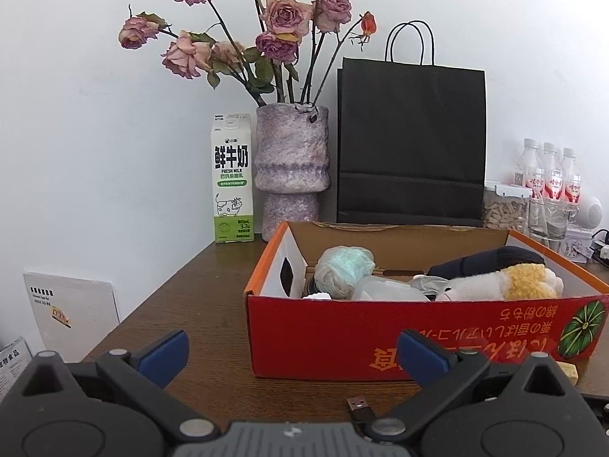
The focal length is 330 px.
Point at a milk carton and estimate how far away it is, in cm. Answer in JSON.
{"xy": [233, 181], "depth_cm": 54.5}
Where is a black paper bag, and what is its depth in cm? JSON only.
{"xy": [411, 146], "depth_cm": 48.3}
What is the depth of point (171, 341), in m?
0.116
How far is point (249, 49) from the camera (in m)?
0.447
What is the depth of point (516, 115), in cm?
52.3
